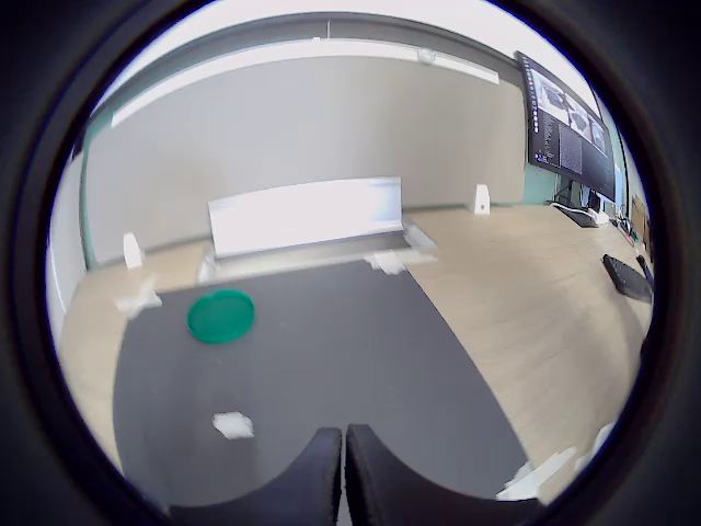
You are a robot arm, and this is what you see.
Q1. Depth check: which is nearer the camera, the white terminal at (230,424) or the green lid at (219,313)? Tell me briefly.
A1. It's the white terminal.

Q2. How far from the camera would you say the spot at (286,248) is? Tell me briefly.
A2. Its depth is about 47.9cm.

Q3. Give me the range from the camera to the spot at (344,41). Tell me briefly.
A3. Close to 34.0cm.

